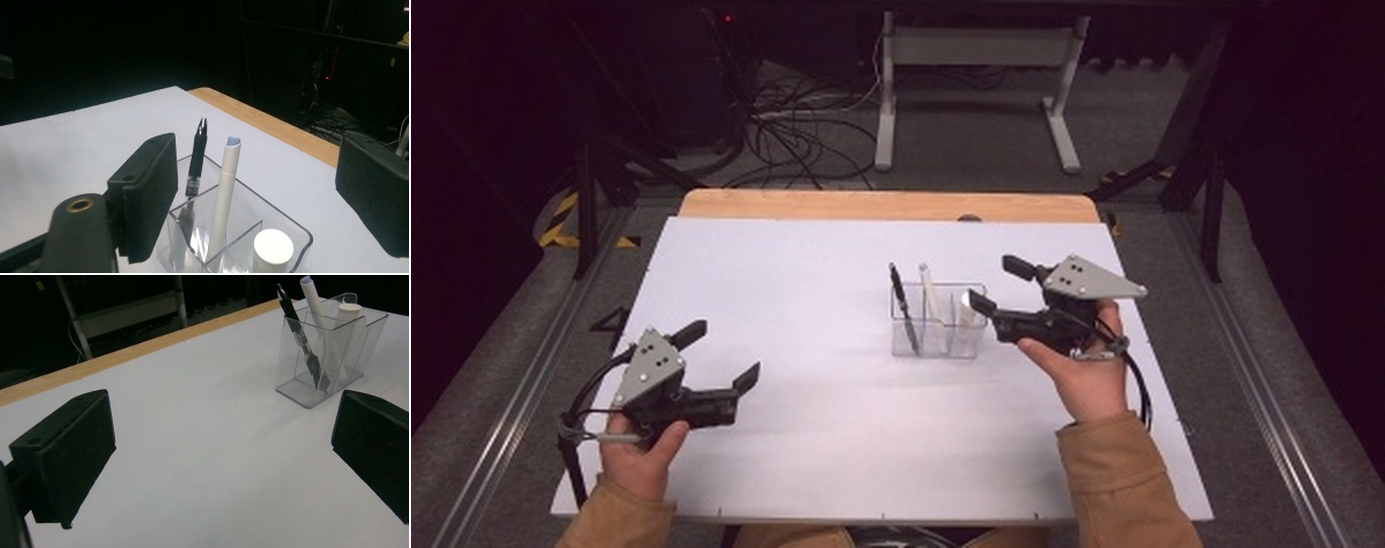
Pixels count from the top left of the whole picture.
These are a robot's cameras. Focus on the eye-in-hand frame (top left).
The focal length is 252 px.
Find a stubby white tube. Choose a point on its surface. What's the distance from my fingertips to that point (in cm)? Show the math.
Where the fingertips would meet: pixel (249, 148), depth: about 11.2 cm
Stubby white tube: pixel (273, 249), depth: about 16.6 cm
Forward = object depth - fingertip depth = 16.6 - 11.2 = 5.4 cm
Right of the fingertips: about 2.0 cm
Down from the fingertips: about 7.0 cm
Total distance = sqrt(forward^2 + right^2 + down^2) = sqrt(5.4^2 + 2.0^2 + 7.0^2) = 9.1 cm
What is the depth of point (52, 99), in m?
0.688
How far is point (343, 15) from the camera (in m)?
1.867
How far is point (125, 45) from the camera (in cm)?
83.7
